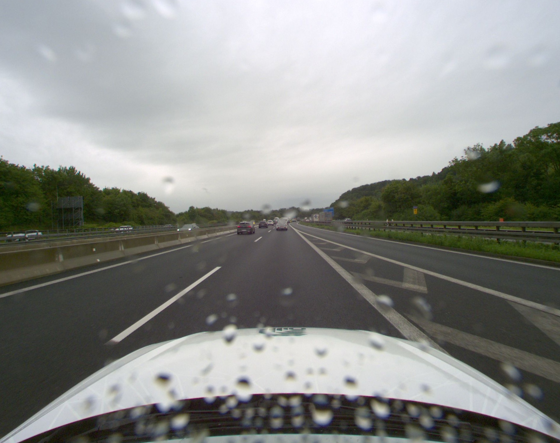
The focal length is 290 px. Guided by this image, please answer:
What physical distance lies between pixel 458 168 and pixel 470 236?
6296cm

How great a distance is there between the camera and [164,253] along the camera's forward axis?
13.9 metres

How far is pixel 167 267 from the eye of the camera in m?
9.81

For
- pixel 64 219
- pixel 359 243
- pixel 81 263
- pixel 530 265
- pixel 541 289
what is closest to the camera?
pixel 541 289

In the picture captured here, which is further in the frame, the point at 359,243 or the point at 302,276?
the point at 359,243

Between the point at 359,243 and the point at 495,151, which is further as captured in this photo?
the point at 495,151

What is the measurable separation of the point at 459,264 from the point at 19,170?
6529cm

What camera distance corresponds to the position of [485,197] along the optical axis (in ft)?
196

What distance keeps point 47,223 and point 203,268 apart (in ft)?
204

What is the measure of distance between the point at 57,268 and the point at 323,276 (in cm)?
825

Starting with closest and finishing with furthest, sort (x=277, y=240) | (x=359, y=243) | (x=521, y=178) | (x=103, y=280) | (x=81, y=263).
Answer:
(x=103, y=280) < (x=81, y=263) < (x=359, y=243) < (x=277, y=240) < (x=521, y=178)

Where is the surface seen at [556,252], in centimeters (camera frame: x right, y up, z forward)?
(905, -102, 947)

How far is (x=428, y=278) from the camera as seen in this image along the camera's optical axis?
731cm

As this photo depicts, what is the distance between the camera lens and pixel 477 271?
8.20 meters

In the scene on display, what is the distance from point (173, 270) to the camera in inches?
355

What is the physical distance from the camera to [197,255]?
13.4 m

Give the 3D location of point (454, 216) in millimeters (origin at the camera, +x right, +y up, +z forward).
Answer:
(36600, 1022, 60625)

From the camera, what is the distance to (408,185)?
5835cm

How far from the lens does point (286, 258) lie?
37.1ft

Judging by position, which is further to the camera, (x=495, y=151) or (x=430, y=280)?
(x=495, y=151)

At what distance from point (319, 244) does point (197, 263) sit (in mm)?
9234

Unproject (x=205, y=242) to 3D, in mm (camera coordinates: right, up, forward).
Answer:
(-5548, -1529, 21448)

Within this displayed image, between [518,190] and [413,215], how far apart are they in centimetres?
3168
